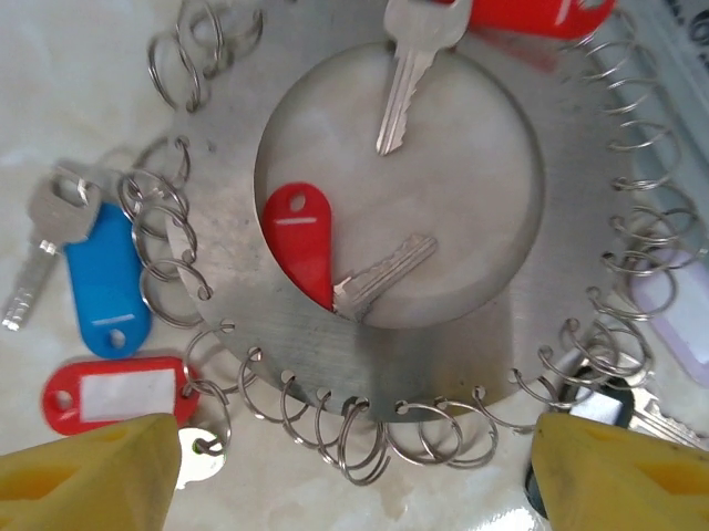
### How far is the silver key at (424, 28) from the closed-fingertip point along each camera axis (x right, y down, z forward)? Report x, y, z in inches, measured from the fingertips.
(0.8, -4.3, 1.5)

